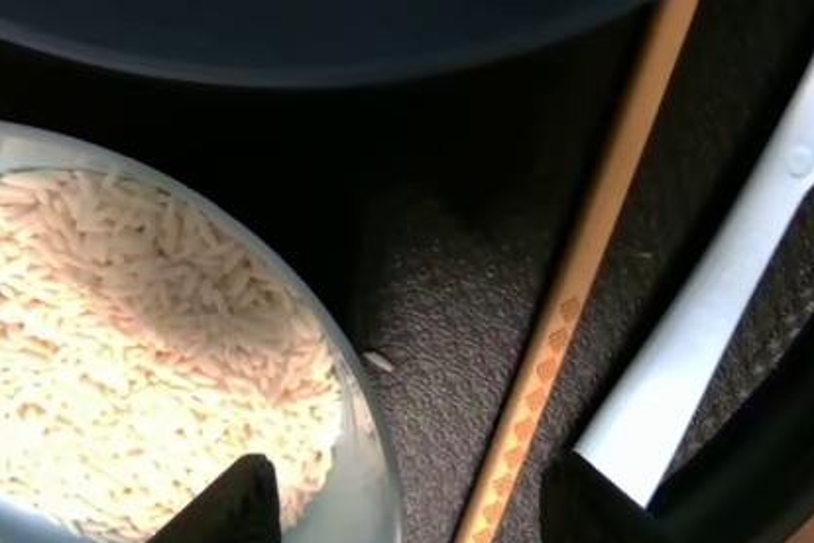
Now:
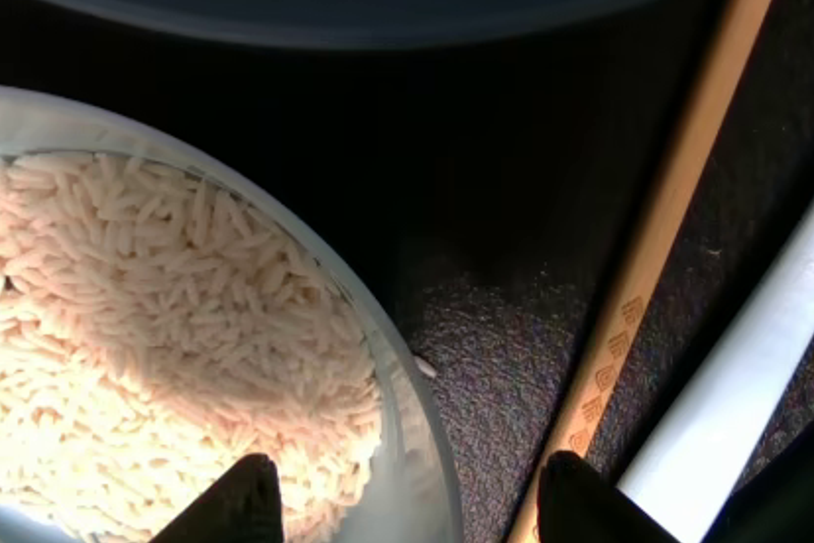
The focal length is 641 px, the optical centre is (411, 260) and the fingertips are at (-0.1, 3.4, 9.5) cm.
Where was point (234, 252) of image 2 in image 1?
[202, 260]
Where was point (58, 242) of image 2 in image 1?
[40, 252]
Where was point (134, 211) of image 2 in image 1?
[110, 223]
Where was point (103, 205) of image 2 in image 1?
[81, 218]
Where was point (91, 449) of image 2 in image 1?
[73, 441]
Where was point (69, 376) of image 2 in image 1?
[52, 374]
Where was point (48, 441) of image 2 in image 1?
[32, 434]
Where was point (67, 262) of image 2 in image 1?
[49, 270]
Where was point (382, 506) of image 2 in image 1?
[342, 492]
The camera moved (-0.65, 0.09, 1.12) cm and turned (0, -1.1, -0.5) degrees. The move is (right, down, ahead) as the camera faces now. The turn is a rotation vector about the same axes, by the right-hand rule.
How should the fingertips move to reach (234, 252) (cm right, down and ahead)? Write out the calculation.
In image 1: (202, 260)
Lens distortion: small, but the shift is too small to rely on once the turn is undone
Depth by eye: about 10.5 cm
Right of the camera = (x - centre x) * depth / focal length = (234 - 411) * 10.5 / 641 = -2.9 cm
Down from the camera = (y - centre y) * depth / focal length = (252 - 260) * 10.5 / 641 = -0.1 cm
From the fingertips = (right, down, depth) - fingertips = (-2.9, -0.1, 10.5) - (-0.1, 3.4, 9.5) = (-2.8, -3.5, 1.0) cm
If I closed now, would that point be between the fingertips? no
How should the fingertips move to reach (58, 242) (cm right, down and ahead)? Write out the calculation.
In image 1: (40, 252)
Lens distortion: small
With the camera's turn undone = (40, 252) rotated by (0, 1.1, 0.5) degrees = (56, 249)
Disparity in y = 249 - 242 = 7 px, too small to triangulate
Depth by eye: about 10.1 cm
Right of the camera = (x - centre x) * depth / focal length = (58 - 411) * 10.1 / 641 = -5.6 cm
Down from the camera = (y - centre y) * depth / focal length = (242 - 260) * 10.1 / 641 = -0.3 cm
From the fingertips = (right, down, depth) - fingertips = (-5.6, -0.3, 10.1) - (-0.1, 3.4, 9.5) = (-5.5, -3.7, 0.6) cm
If I closed now, would that point be between the fingertips? no
